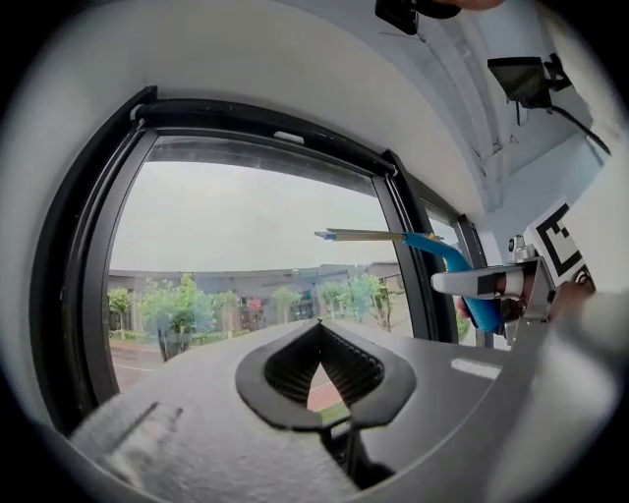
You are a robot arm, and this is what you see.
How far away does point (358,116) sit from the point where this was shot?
Estimated at 0.402 meters.
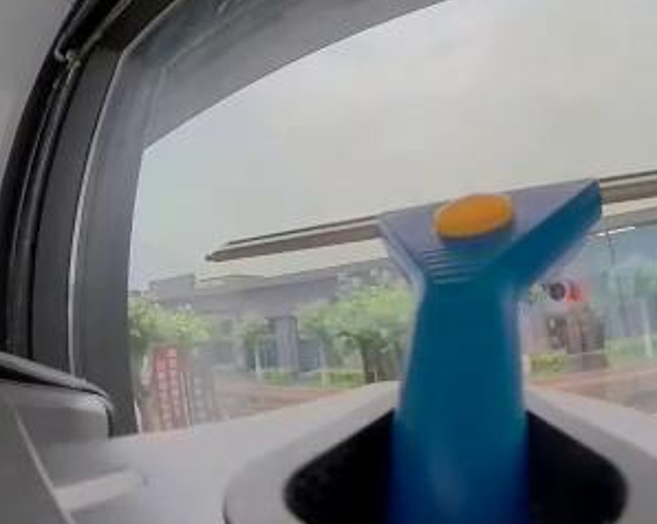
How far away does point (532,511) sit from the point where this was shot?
Estimated at 0.060 meters.
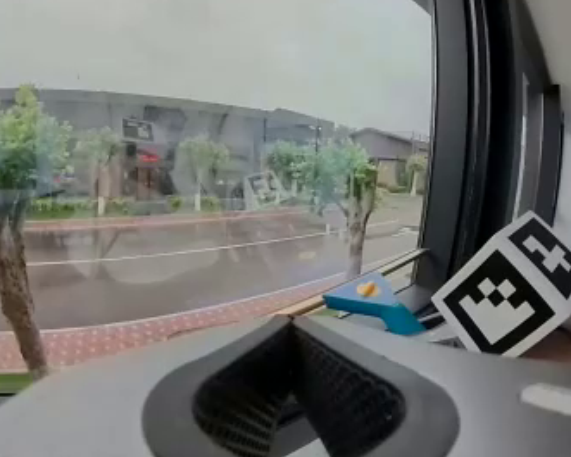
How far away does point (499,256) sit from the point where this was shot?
Estimated at 0.130 meters.
